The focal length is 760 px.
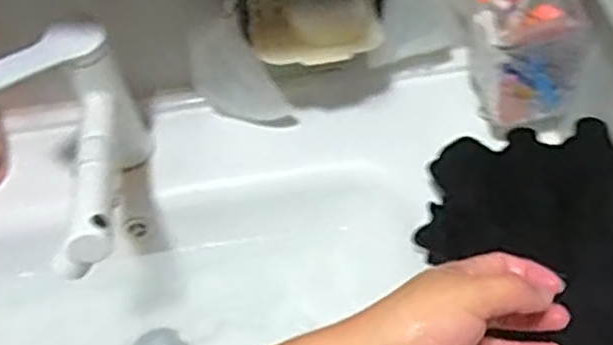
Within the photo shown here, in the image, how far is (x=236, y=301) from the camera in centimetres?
75.8

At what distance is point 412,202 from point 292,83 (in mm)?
169

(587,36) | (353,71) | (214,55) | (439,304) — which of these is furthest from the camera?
(353,71)

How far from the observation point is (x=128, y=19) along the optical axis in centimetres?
88.5

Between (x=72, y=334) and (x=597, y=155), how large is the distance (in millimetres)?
517

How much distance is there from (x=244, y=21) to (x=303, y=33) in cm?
5.4

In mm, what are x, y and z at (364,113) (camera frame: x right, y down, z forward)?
(59, -59, 760)

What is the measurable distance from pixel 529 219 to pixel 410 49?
0.236 metres

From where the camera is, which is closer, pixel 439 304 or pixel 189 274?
pixel 439 304

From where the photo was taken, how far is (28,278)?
765 millimetres

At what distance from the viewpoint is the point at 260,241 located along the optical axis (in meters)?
0.766

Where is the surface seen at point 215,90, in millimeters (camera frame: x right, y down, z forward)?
(-85, -78, 732)

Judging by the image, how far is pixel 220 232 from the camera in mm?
763

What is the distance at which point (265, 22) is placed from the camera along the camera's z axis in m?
0.678

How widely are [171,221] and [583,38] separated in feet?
1.375

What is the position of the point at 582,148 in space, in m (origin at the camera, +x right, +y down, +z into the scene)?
(0.216, -0.019, 0.580)

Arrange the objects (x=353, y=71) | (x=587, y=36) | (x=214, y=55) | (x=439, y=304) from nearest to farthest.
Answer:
1. (x=439, y=304)
2. (x=587, y=36)
3. (x=214, y=55)
4. (x=353, y=71)

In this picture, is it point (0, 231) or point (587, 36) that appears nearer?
point (587, 36)

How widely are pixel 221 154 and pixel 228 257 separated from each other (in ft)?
0.334

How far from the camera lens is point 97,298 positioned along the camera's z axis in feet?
2.510

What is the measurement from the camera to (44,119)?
0.750 m

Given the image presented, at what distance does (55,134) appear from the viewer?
755 millimetres

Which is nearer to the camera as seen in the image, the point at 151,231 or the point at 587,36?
the point at 587,36
